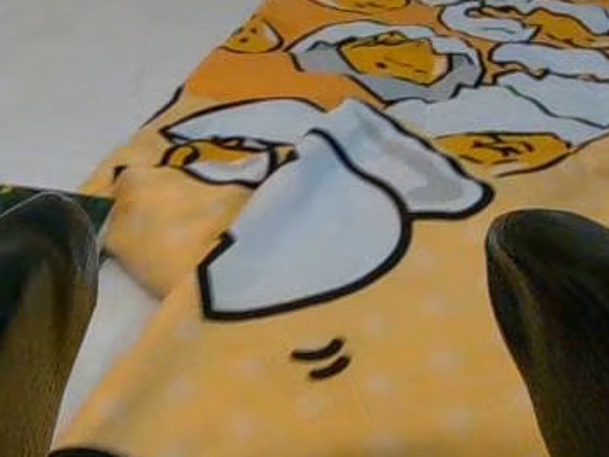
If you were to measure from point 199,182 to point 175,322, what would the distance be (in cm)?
10.1

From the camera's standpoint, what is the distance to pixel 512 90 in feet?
1.978

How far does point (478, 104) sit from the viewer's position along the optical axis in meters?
0.570

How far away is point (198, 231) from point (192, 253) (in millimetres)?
15

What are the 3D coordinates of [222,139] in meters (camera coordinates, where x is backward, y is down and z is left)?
(-0.469, -0.060, 0.056)

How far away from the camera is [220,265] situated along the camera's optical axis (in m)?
0.309

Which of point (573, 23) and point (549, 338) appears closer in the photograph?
point (549, 338)

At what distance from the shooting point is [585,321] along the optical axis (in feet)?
0.263

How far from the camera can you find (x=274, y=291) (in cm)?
30.0

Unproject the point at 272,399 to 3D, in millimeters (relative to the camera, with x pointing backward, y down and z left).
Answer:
(-268, 63, 13)

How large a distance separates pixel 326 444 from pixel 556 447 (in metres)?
0.173

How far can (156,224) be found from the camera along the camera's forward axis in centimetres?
35.0

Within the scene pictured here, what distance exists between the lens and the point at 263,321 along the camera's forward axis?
290mm

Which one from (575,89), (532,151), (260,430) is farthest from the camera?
(575,89)

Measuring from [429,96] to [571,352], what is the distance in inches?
20.03

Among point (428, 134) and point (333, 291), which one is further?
point (428, 134)

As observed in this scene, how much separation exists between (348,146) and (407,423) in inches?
5.83

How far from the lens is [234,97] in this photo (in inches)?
20.95

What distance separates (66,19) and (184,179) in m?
0.390

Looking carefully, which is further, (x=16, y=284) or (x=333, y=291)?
(x=333, y=291)

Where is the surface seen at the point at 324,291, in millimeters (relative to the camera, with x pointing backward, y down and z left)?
(-299, 26, -8)

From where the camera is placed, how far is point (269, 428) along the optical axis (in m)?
0.262

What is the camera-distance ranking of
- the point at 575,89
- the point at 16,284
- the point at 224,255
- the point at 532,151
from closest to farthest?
the point at 16,284
the point at 224,255
the point at 532,151
the point at 575,89
